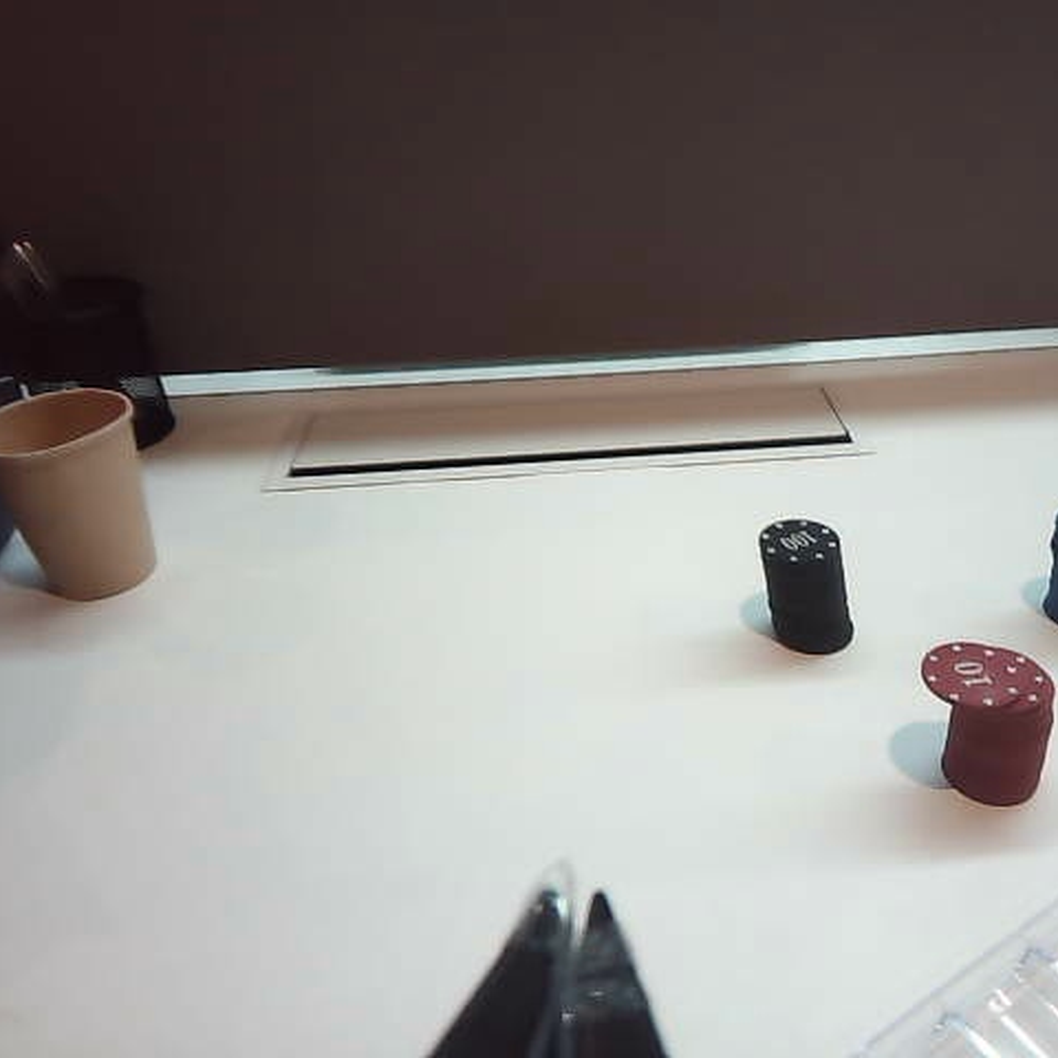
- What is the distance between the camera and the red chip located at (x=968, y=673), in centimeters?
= 39.5
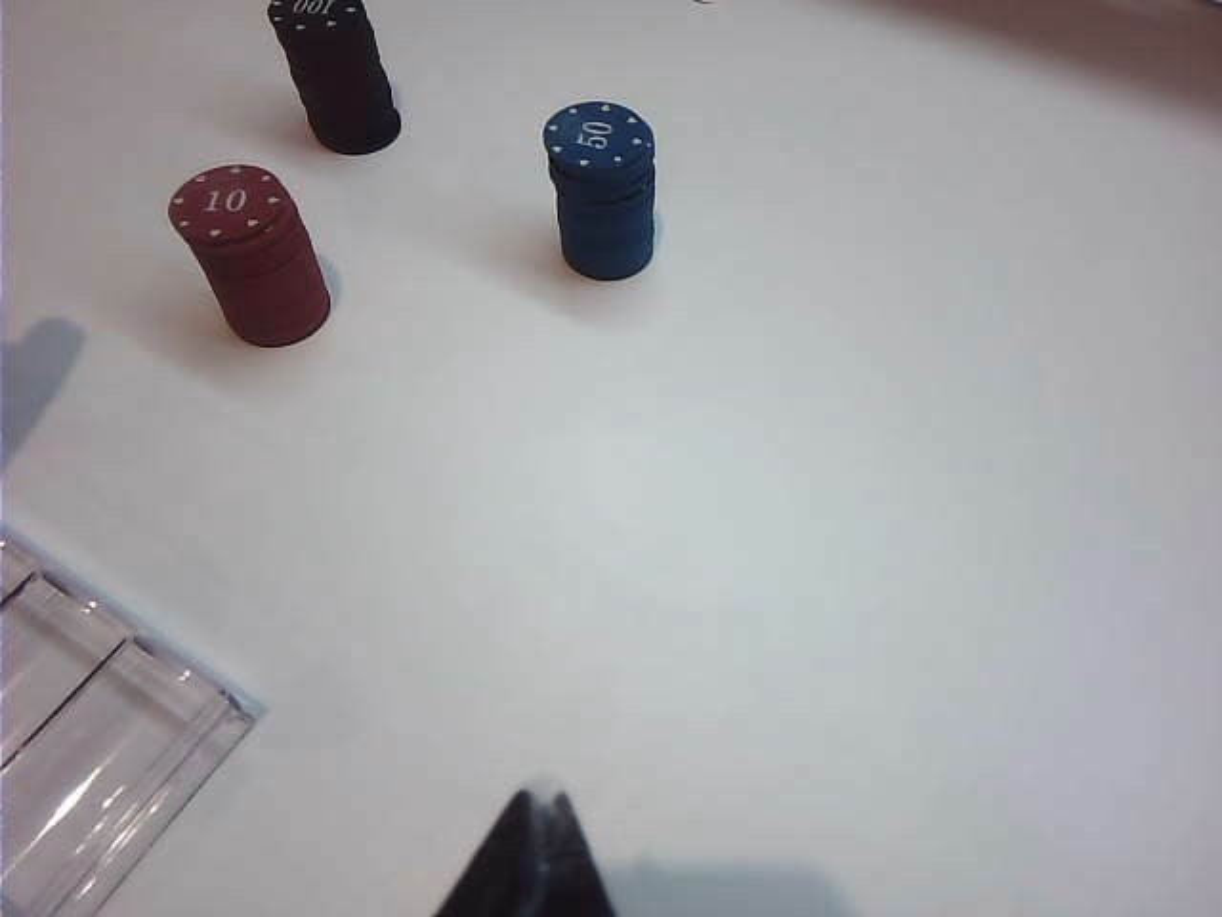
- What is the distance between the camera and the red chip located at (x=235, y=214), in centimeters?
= 30.0
